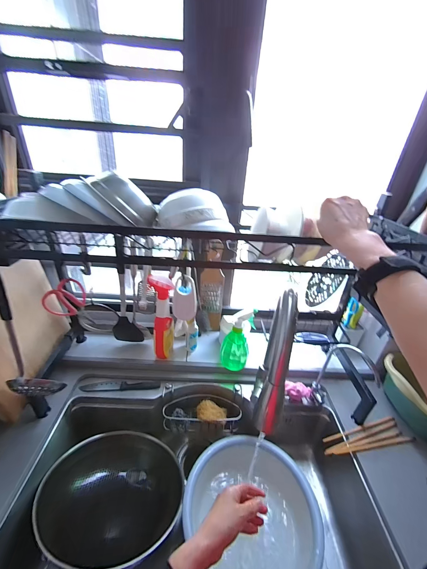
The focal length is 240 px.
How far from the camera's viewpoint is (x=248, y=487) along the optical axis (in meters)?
0.43

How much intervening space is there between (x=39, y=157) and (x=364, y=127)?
4.142 feet

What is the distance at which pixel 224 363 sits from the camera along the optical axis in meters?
0.74

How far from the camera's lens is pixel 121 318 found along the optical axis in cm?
76.0

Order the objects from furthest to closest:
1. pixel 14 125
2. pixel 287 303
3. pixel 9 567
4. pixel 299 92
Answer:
pixel 299 92 → pixel 14 125 → pixel 9 567 → pixel 287 303

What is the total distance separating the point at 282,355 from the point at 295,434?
597 mm

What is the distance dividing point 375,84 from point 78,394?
123.6cm

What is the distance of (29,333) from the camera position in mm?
646

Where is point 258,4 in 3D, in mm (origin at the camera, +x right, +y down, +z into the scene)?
(92, -569, 493)

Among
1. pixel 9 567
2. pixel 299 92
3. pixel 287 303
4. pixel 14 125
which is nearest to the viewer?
pixel 287 303

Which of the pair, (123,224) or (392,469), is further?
(392,469)

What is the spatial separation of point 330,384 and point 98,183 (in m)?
0.85

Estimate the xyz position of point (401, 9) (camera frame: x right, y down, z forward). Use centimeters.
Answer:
(51.6, -75.7, 66.9)

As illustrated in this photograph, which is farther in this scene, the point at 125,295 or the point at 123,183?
the point at 125,295

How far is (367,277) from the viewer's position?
12.01 inches

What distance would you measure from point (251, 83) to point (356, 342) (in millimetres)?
797

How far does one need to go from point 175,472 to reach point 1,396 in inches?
19.14

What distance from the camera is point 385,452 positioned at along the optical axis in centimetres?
57.5

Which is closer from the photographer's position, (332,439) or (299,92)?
(332,439)

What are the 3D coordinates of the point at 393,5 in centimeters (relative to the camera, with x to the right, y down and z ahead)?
(50.7, -78.5, 68.4)

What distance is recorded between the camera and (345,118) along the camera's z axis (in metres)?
0.76

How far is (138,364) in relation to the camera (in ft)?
2.51

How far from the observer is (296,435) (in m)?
0.82
